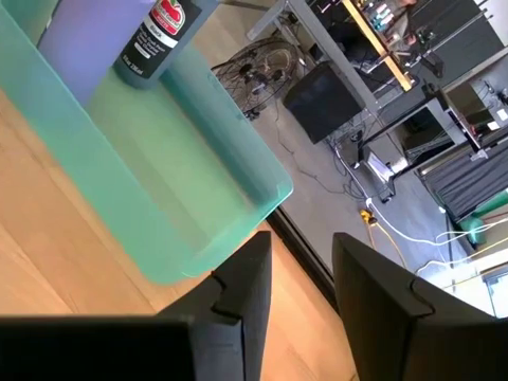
Query: left/right + up/down from the tool axis to the purple bottle
[millimetres] A rough figure will do. Digits only. Positive means left and down.
Result: [+134, -77]
Query: After a 370 mm push forward along its pointing axis, is the end effector still shy of the purple bottle?
Result: No.
